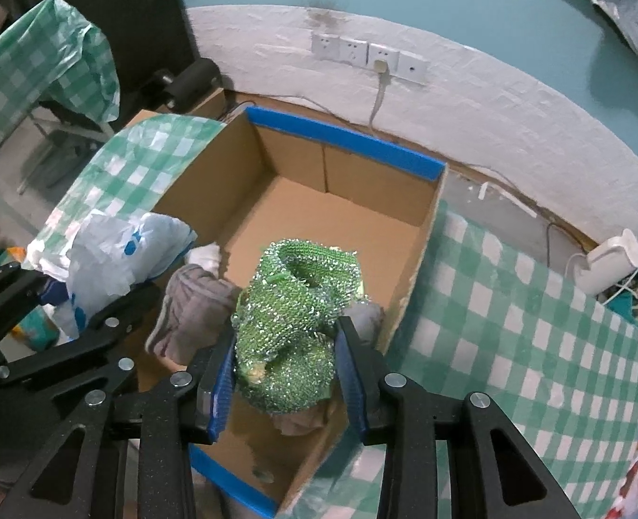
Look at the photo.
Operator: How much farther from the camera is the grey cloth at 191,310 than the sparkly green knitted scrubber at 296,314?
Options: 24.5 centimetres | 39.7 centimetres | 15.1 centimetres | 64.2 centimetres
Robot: 15.1 centimetres
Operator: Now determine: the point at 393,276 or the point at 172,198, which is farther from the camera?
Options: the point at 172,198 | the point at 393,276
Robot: the point at 393,276
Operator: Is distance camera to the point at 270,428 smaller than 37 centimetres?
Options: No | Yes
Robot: Yes
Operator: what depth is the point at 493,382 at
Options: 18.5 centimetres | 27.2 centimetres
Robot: 27.2 centimetres
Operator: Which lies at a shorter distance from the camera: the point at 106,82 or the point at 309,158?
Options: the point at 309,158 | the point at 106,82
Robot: the point at 309,158
